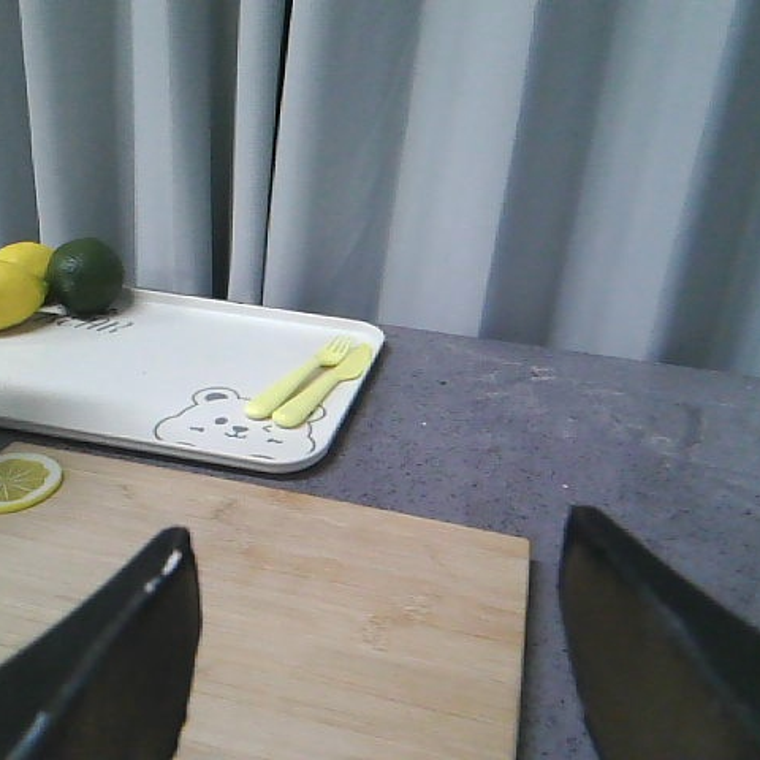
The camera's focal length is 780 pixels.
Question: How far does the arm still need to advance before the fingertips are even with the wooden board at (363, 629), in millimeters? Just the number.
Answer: 202

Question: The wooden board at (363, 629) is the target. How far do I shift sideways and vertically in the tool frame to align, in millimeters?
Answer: left: 8 / down: 175

